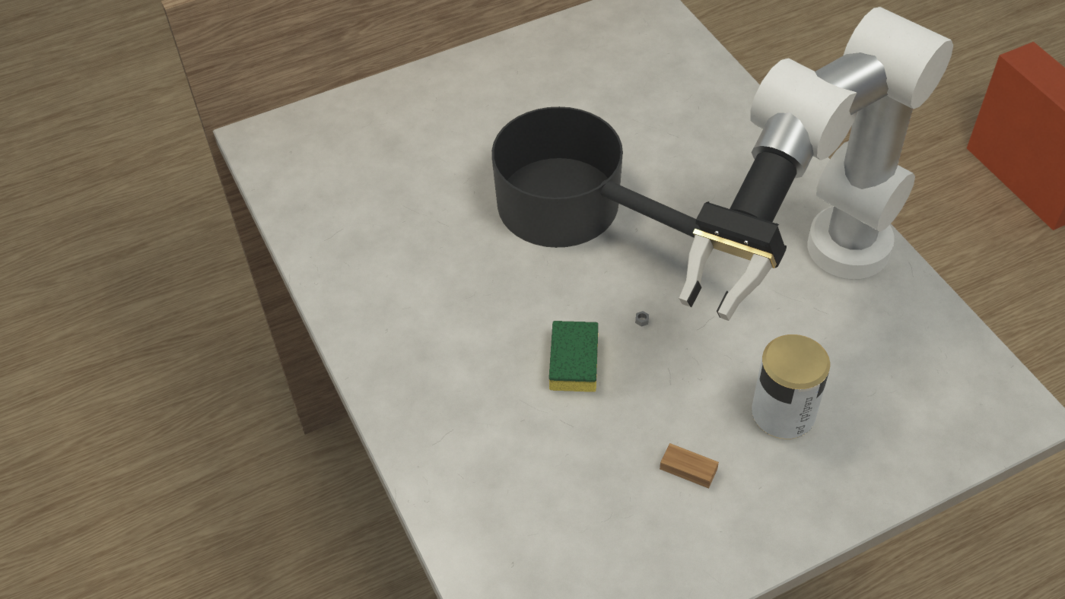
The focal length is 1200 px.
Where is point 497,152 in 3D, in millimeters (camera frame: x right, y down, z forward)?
(-46, -194, 1589)

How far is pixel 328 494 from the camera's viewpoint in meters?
2.287

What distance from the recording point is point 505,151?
1615 mm

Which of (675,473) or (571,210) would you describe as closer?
(675,473)

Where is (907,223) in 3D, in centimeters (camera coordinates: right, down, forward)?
(83.4, -17.0, 267.4)

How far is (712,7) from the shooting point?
10.377 feet

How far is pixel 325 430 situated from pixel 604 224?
100.6 centimetres

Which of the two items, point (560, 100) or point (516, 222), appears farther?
point (560, 100)

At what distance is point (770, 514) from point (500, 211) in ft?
1.771

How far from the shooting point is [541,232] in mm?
1561

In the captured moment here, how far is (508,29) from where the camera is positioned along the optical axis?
6.108ft

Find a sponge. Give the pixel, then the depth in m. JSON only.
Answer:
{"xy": [573, 356], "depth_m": 1.435}

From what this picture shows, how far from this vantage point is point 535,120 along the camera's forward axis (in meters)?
1.618

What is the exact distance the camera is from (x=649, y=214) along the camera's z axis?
1.477m

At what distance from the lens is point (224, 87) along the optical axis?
5.558 ft

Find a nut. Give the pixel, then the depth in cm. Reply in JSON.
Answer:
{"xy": [642, 315], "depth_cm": 150.1}

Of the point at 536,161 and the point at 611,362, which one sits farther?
the point at 536,161

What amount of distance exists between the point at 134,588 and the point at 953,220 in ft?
6.121

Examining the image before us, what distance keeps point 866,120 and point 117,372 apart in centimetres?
170.4
